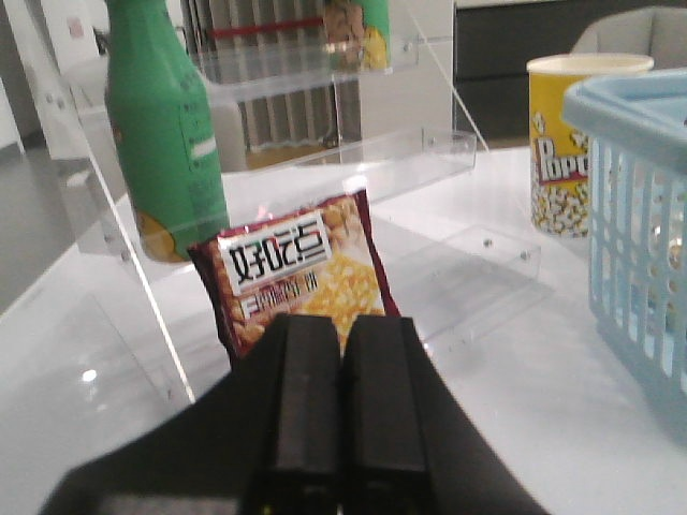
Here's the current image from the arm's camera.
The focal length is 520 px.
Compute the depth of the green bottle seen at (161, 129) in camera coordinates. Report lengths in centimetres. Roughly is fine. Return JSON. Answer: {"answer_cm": 34}
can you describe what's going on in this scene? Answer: a dark gripper is reaching in from the bottom towards a snack packet propped on a clear stand on a white table. there's a tall container on the left, with a popcorn tub and a basket over on the right. some chairs or other furniture can be seen in the background.
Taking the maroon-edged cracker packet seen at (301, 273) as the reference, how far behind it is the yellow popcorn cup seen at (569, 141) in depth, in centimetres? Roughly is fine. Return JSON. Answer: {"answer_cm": 18}
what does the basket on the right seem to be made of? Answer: plastic
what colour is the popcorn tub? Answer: the popcorn tub is mostly yellow.
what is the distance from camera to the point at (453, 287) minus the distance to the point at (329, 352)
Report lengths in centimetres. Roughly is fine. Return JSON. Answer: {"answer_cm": 41}
